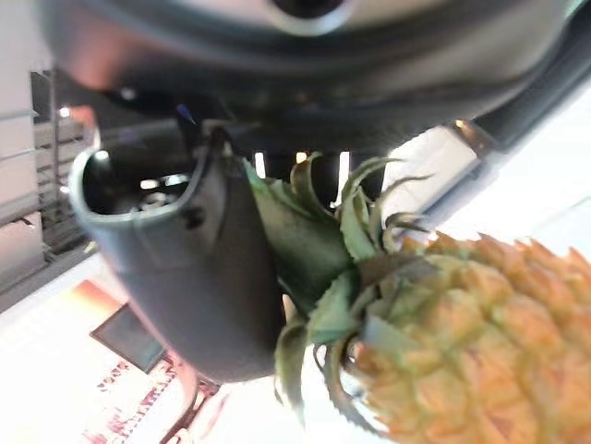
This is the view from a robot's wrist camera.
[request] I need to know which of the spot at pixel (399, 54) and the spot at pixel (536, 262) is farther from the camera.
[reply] The spot at pixel (536, 262)
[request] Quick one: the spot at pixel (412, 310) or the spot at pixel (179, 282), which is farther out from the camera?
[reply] The spot at pixel (412, 310)
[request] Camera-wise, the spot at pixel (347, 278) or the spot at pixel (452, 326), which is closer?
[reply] The spot at pixel (452, 326)
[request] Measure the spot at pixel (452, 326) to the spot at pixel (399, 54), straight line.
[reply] 7.0 centimetres
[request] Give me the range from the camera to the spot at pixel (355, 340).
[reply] 9.2 centimetres
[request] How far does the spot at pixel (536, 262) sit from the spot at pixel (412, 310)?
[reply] 4.3 centimetres
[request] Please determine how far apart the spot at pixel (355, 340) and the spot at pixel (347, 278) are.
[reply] 2.1 centimetres
